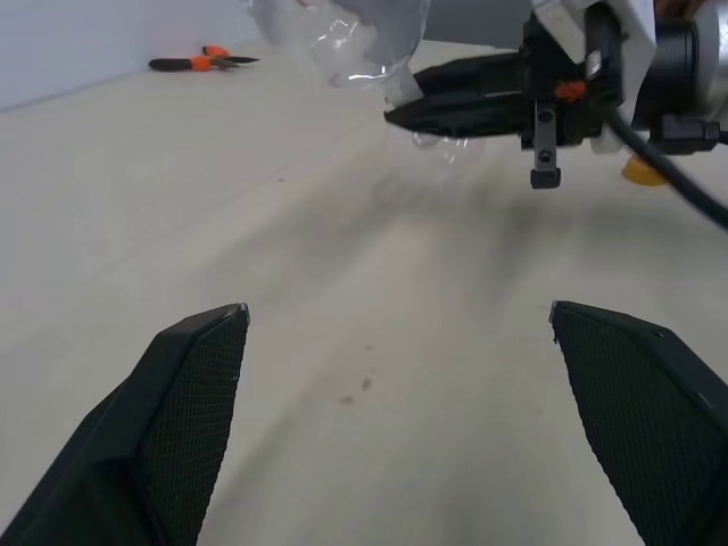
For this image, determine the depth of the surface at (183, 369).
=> 70 millimeters
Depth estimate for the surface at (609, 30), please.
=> 157 millimeters
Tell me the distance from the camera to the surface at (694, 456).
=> 62 millimeters
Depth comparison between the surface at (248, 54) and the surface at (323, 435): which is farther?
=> the surface at (248, 54)
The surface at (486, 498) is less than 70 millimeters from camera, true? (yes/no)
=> no
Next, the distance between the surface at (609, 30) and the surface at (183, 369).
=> 178 millimeters
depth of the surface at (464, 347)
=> 210 millimeters
